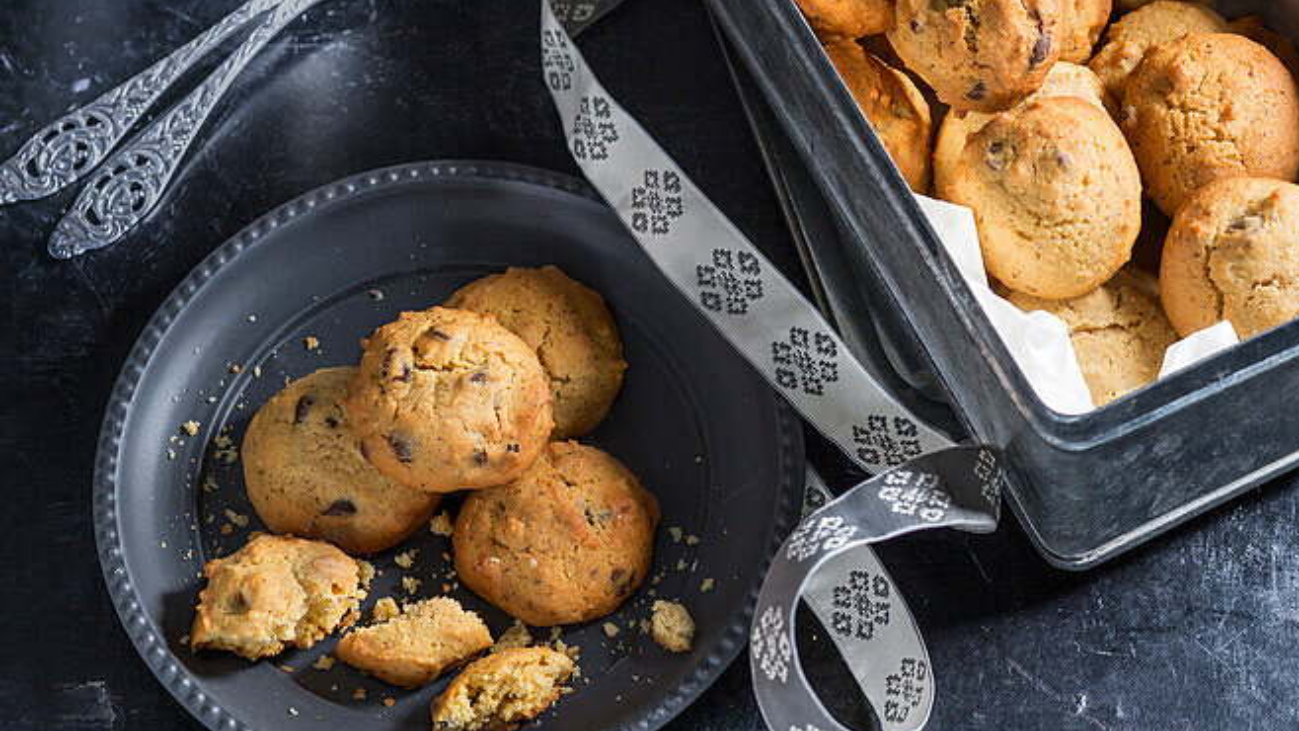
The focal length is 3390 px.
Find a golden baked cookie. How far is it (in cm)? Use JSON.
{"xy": [559, 538], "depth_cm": 76.4}
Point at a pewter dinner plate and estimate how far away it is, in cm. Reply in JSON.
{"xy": [324, 321], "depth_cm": 81.2}
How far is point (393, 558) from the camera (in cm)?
78.1
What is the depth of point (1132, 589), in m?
0.776
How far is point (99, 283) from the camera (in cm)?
81.7
